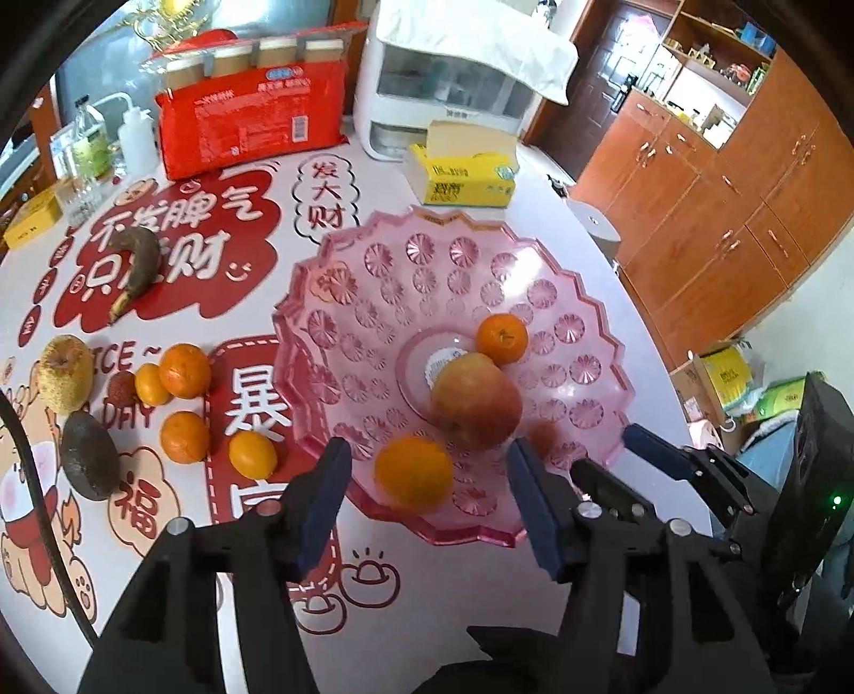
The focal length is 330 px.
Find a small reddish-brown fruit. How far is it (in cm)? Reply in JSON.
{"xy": [475, 401], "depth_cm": 20.7}
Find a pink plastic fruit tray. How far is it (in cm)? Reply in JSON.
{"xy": [393, 290], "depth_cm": 28.1}
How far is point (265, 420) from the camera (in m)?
0.227
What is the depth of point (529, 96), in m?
0.361
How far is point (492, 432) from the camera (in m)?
0.215
